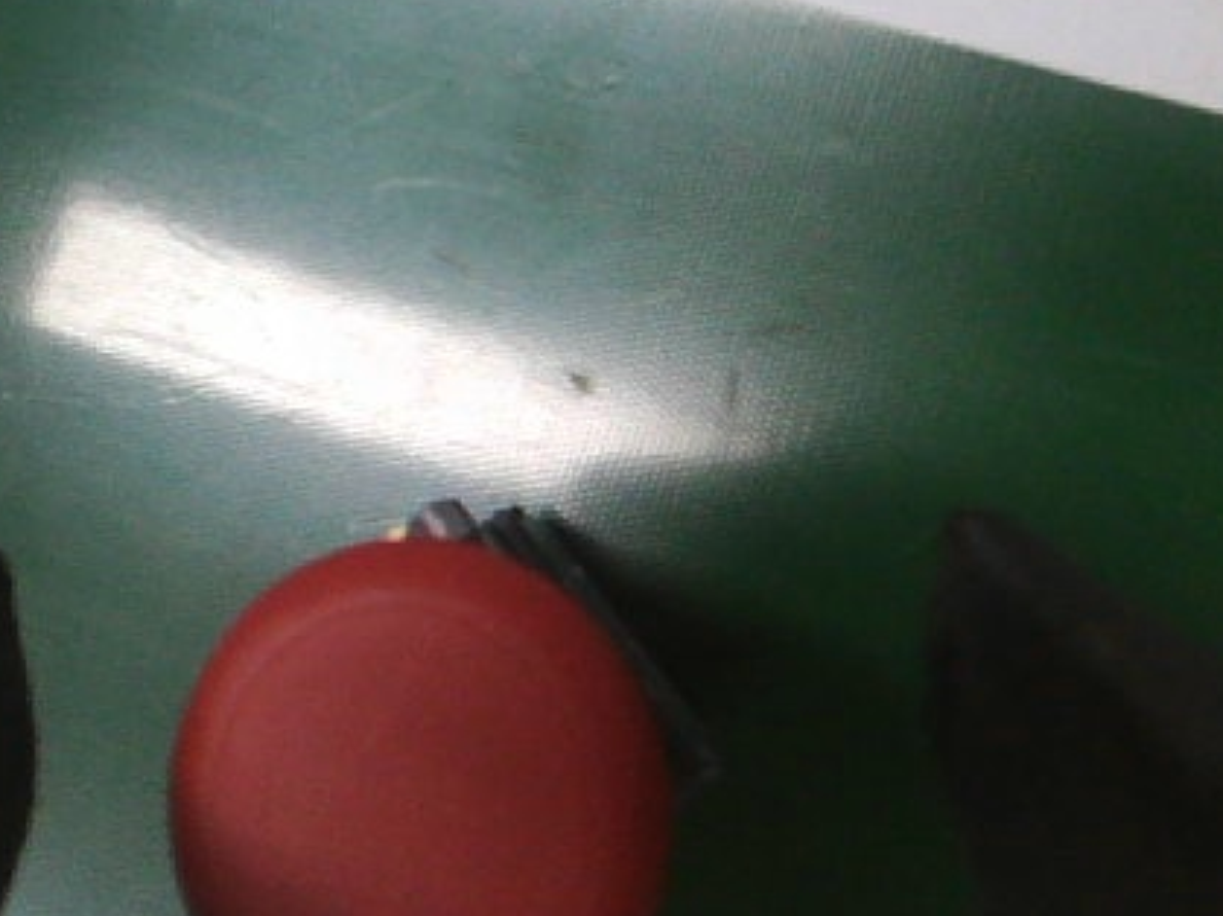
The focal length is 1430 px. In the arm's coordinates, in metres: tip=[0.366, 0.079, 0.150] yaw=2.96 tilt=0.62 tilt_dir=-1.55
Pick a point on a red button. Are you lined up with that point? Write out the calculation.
Red button: at (421, 780)
Where the gripper would land if it went straight down: (497, 647)
Error right in the image: about -0.003 m
Error up in the image: about -0.009 m
Image right, in the arm's axes = (cos(yaw), sin(yaw)) = (cos(2.96), sin(2.96)) = (-0.984, 0.181)
Image up, in the arm's axes = (-sin(yaw), cos(yaw)) = (-0.181, -0.984)
Move = error right * image right + error up * image up = -0.003 * (-0.984, 0.181) + (-0.009) * (-0.181, -0.984) = (0.005, 0.008) m
New position = tip + move = (0.366, 0.079) + (0.005, 0.008) = (0.371, 0.087) m
Length of the move = sqrt(0.005^2 + 0.008^2) = 0.009 m
Lined up (within 0.02 m)? 0.009 < 0.02, so yes
